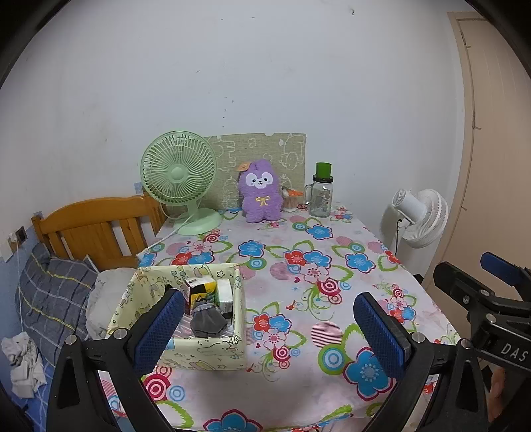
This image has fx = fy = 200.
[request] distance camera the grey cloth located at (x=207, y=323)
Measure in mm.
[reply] 264 millimetres
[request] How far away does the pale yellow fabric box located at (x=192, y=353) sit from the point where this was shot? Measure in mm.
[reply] 215 millimetres
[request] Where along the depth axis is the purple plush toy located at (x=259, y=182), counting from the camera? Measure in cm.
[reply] 67.4 centimetres
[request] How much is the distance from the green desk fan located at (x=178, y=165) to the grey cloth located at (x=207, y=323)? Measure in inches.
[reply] 15.7 inches
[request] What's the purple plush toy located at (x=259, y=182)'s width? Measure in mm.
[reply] 127 millimetres
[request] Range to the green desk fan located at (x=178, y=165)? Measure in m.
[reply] 0.477 metres
